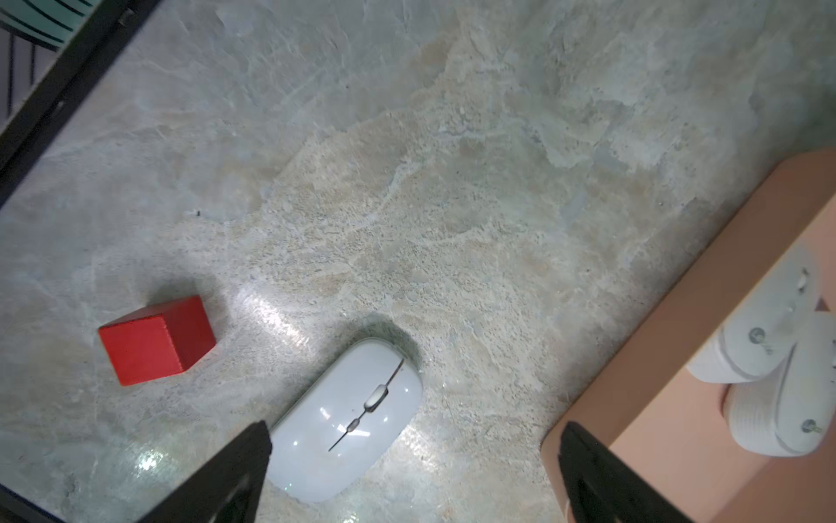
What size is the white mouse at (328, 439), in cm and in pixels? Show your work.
Actual span ≈ 10.5 cm
Edges: (282, 489), (405, 358)
Apparent span = √((405 − 282)² + (489 − 358)²) = 180 px
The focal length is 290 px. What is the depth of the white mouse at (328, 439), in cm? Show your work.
Distance from the camera = focal length × actual span / apparent span = 290 × 10.5 / 180 = 16.9 cm
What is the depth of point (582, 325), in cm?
19.1
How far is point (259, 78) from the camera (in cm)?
14.8
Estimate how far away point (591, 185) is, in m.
0.17
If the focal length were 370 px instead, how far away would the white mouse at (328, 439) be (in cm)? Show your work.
Distance from the camera = focal length × actual span / apparent span = 370 × 10.5 / 180 = 21.6 cm
